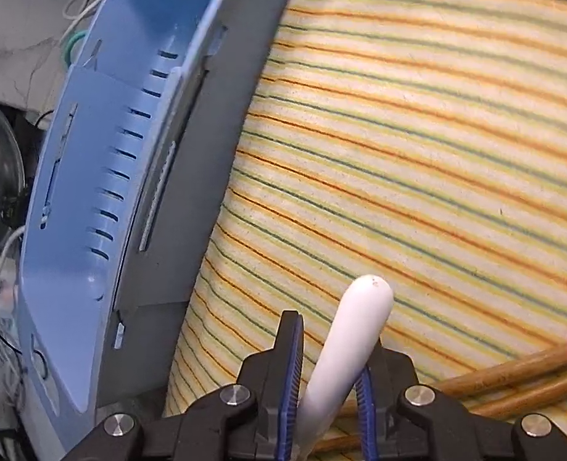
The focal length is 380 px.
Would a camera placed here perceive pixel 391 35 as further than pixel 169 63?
No

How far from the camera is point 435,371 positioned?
0.375 feet

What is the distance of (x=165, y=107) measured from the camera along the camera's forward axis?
0.460 ft

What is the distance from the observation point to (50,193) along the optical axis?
10.40 inches

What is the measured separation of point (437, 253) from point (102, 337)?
0.14m

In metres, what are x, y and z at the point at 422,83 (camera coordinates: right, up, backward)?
(0.050, 0.055, -0.126)

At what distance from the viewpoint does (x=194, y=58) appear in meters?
0.14

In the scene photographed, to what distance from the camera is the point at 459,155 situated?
11.6cm

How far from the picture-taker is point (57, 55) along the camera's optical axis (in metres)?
0.40

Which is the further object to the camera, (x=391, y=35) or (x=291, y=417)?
(x=391, y=35)

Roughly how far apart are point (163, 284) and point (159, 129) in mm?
76

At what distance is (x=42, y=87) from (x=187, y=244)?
0.41 m

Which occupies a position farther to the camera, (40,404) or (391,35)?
(40,404)

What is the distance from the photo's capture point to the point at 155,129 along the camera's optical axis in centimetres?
14.2

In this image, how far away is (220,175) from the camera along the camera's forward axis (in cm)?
18.3

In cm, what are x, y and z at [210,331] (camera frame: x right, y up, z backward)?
(-3.5, -4.7, -17.5)

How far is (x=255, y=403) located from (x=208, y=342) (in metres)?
0.10

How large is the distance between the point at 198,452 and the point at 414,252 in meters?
0.09

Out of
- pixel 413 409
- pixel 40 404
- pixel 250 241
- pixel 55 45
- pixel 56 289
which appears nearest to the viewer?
pixel 413 409

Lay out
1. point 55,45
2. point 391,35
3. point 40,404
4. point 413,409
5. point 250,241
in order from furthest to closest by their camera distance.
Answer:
1. point 40,404
2. point 55,45
3. point 250,241
4. point 391,35
5. point 413,409

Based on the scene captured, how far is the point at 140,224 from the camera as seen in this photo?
0.495 feet

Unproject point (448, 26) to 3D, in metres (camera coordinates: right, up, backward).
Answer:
(0.061, 0.078, -0.120)

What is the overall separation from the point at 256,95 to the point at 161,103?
0.05 m
